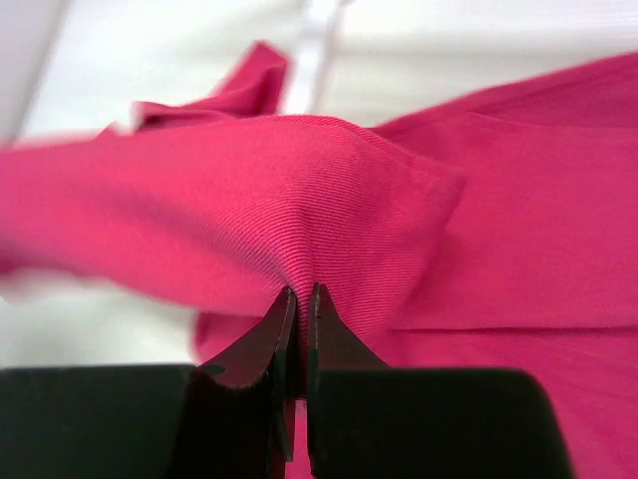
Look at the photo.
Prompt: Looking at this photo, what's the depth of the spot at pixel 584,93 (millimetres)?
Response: 263

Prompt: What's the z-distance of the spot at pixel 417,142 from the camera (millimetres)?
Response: 312

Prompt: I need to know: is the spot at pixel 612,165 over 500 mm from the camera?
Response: no

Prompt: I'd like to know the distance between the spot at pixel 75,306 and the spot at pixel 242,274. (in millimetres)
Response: 429

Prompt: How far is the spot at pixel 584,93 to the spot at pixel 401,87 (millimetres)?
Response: 136

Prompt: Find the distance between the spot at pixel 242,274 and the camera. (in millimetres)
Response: 154

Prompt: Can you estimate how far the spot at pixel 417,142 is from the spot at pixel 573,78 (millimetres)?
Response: 112

